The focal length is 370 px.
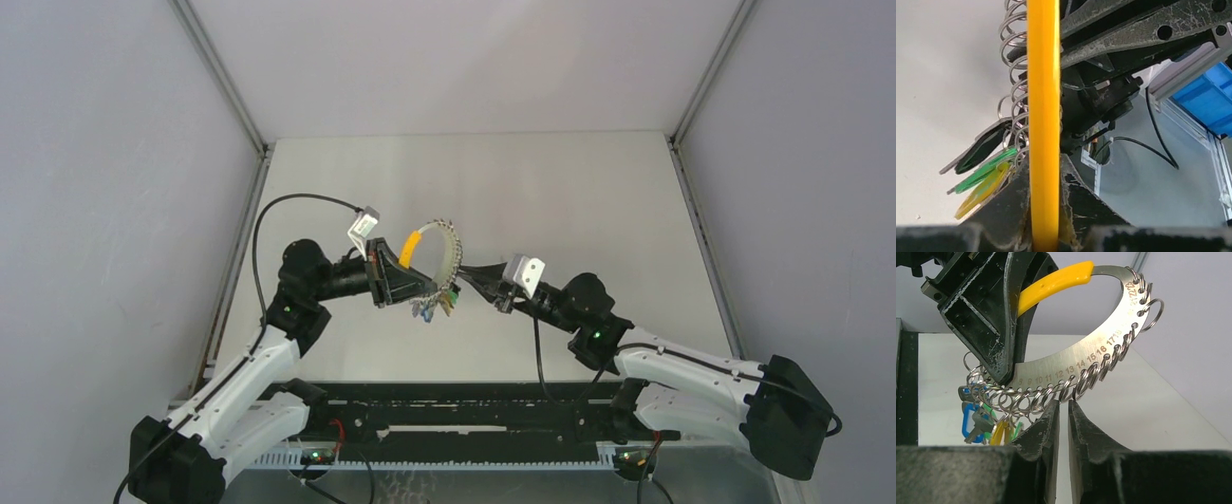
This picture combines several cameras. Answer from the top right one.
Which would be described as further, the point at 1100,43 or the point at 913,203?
the point at 913,203

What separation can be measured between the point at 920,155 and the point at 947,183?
0.149 ft

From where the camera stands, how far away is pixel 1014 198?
9.5 cm

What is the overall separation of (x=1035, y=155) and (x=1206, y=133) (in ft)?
3.389

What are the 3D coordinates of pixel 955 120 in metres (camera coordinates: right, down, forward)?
(-0.141, -0.007, 0.472)

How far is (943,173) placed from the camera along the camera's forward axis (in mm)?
414

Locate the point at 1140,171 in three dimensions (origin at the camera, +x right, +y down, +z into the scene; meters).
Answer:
(0.143, 0.086, 0.695)

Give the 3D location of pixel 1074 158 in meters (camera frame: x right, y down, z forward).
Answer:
(0.016, 0.051, 0.582)

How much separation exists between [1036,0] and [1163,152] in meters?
0.765

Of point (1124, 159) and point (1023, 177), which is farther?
point (1124, 159)

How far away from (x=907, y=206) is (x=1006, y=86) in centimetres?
26.1

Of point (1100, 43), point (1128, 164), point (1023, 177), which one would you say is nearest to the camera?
point (1023, 177)

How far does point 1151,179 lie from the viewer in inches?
27.75

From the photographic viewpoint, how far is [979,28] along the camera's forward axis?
1.992 feet

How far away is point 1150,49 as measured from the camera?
8.29 inches

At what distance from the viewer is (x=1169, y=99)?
3.213ft

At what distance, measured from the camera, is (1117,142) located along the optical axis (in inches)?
27.37

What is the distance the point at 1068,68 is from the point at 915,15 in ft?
1.324

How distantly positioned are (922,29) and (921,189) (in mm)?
250

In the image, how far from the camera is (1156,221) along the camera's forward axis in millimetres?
642

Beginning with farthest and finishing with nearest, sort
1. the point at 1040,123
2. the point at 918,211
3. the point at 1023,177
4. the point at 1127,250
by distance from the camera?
1. the point at 918,211
2. the point at 1023,177
3. the point at 1040,123
4. the point at 1127,250

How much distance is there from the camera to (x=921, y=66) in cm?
48.2
